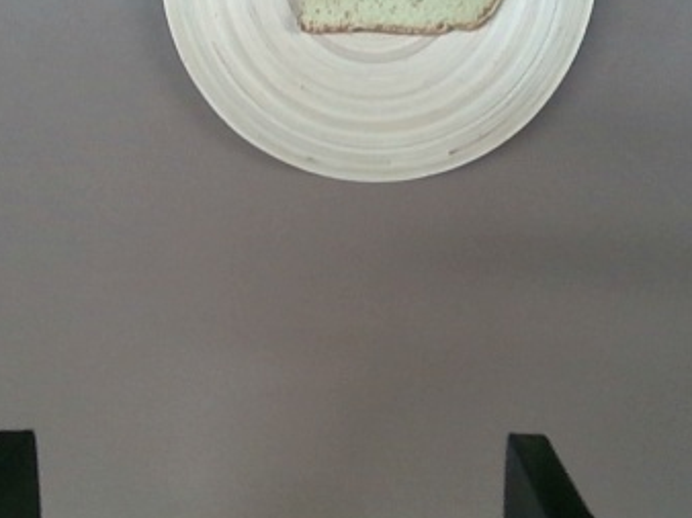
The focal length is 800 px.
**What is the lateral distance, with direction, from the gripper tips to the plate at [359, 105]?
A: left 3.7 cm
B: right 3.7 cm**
B

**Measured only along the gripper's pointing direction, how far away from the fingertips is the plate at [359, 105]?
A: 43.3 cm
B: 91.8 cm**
A

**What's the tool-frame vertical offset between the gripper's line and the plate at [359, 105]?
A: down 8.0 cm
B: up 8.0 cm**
B

